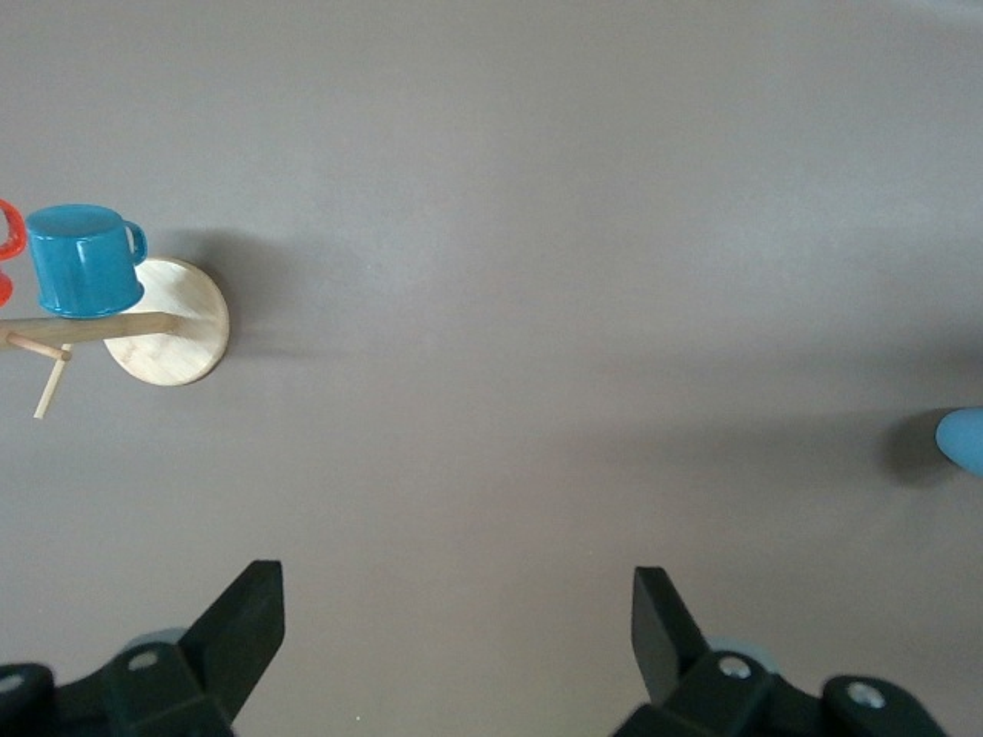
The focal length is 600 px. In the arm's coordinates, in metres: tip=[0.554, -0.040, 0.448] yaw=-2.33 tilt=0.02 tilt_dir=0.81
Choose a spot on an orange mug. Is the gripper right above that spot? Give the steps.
Orange mug: pixel (16, 244)
Going straight down, the gripper lands at: (497, 396)
Offset right in the picture ≈ -0.303 m
Offset up in the picture ≈ 0.133 m
Picture right, in the arm's axes = (cos(yaw), sin(yaw)) = (cos(-2.33), sin(-2.33)) = (-0.688, -0.725)
Picture up, in the arm's axes = (-sin(yaw), cos(yaw)) = (0.725, -0.688)
Move = offset right × picture right + offset up × picture up = -0.303 × (-0.688, -0.725) + 0.133 × (0.725, -0.688) = (0.305, 0.128) m
Target = tip + move = (0.554, -0.040) + (0.305, 0.128) = (0.859, 0.088) m
Length of the move = √(0.305² + 0.128²) = 0.331 m
Lined up (within 0.02 m)? 0.331 ≥ 0.02, so no
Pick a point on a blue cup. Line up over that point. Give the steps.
Blue cup: pixel (86, 260)
Going straight down, the gripper lands at: (497, 396)
Offset right in the picture ≈ -0.308 m
Offset up in the picture ≈ 0.131 m
Picture right, in the arm's axes = (cos(yaw), sin(yaw)) = (cos(-2.33), sin(-2.33)) = (-0.688, -0.725)
Picture up, in the arm's axes = (-sin(yaw), cos(yaw)) = (0.725, -0.688)
Move = offset right × picture right + offset up × picture up = -0.308 × (-0.688, -0.725) + 0.131 × (0.725, -0.688) = (0.307, 0.133) m
Target = tip + move = (0.554, -0.040) + (0.307, 0.133) = (0.861, 0.093) m
Length of the move = √(0.307² + 0.133²) = 0.335 m
Lined up before the move (within 0.02 m)? 0.335 ≥ 0.02, so no
